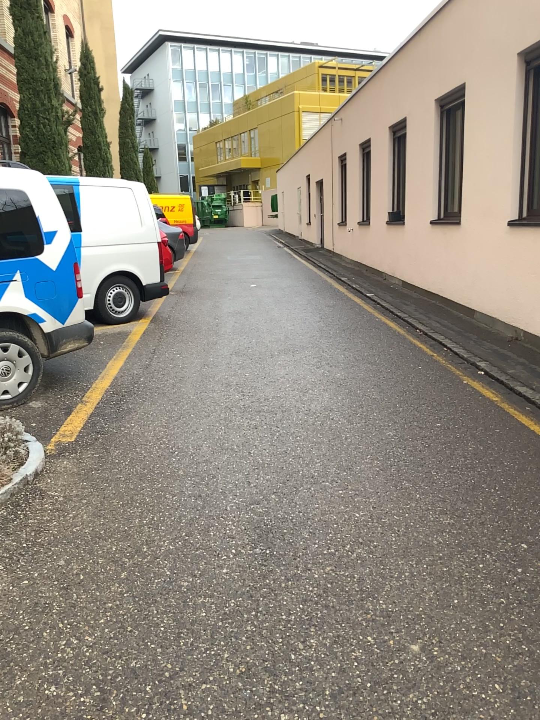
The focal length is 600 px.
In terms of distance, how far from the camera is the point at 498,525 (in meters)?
2.89

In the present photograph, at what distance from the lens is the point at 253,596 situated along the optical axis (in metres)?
2.40

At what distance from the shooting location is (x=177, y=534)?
285 centimetres

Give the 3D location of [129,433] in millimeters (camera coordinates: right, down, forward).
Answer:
(-952, 553, 4078)

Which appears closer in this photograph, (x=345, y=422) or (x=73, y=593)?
(x=73, y=593)

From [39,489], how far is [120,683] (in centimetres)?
156

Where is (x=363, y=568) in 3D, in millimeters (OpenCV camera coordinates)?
(405, 930, 2570)

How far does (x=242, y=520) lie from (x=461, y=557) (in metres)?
1.04

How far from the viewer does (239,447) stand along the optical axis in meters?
3.83

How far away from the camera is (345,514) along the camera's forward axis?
3.01 meters

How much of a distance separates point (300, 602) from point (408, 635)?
426 millimetres

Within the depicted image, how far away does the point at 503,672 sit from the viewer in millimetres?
2012

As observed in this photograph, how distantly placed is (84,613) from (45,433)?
6.54 ft

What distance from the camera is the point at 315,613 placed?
229 cm

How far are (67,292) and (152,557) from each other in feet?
9.63

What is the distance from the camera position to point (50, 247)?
4.91 metres

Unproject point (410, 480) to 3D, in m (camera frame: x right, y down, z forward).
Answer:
(0.80, 0.73, 3.37)

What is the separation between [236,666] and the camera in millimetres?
2039

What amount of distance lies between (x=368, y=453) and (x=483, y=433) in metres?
0.89
